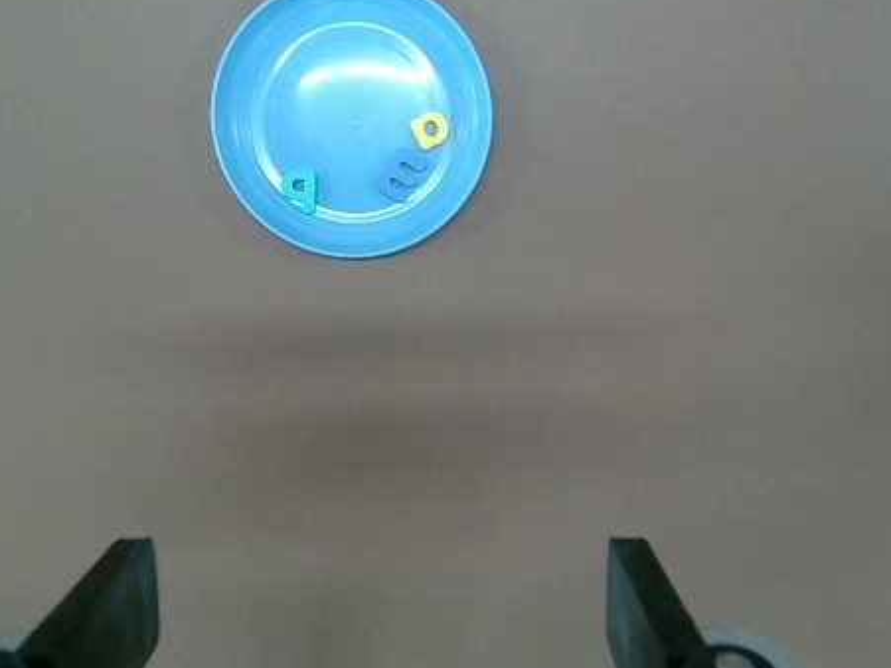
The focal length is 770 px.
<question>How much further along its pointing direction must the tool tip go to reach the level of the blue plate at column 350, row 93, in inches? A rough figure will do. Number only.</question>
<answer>16</answer>
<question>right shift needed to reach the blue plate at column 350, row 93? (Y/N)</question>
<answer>N</answer>
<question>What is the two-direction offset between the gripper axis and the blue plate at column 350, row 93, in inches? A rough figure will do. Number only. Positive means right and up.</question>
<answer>(-2, 6)</answer>
